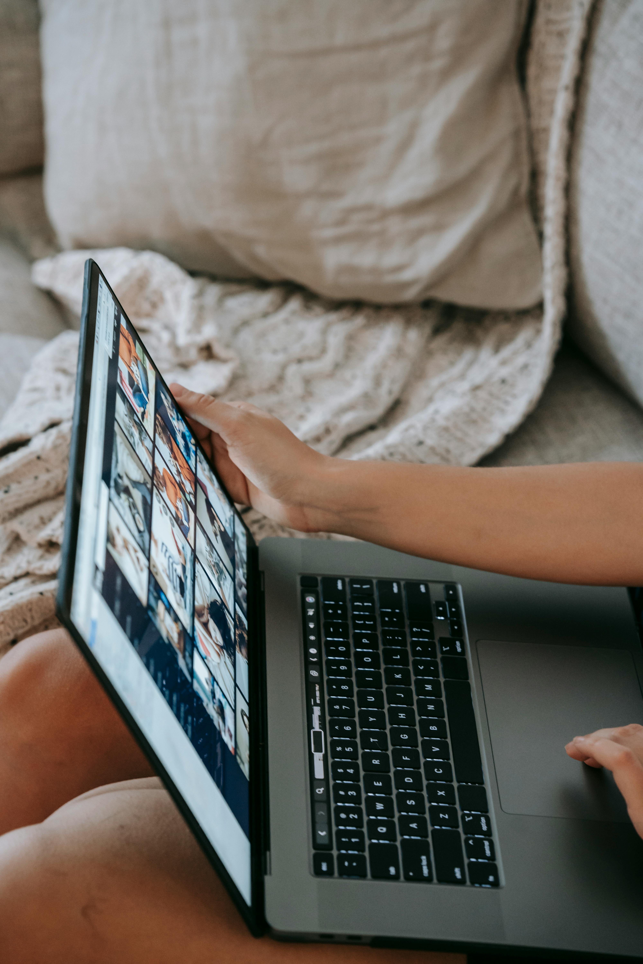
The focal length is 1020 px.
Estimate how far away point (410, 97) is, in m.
0.974
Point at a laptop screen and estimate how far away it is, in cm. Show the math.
Pixel: (167, 584)
Edges: (94, 266), (249, 902)
Span in pixels = √((249 - 94)² + (902 - 266)²) = 655 px
Real span ≈ 38.4 cm
Depth = focal length · real span / span in pixels = 1020 · 38.4 / 655 = 59.8 cm
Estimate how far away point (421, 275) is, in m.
1.019
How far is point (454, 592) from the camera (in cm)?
76.9
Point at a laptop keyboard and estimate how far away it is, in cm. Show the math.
Pixel: (392, 734)
Edges: (366, 578), (415, 879)
Span in pixels = √((415 - 366)² + (879 - 578)²) = 305 px
Real span ≈ 20.5 cm
Depth = focal length · real span / span in pixels = 1020 · 20.5 / 305 = 68.6 cm
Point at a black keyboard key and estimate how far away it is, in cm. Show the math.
Pixel: (463, 732)
Edges: (454, 680), (470, 782)
Span in pixels = √((470 - 454)² + (782 - 680)²) = 103 px
Real span ≈ 7.0 cm
Depth = focal length · real span / span in pixels = 1020 · 7.0 / 103 = 69.3 cm
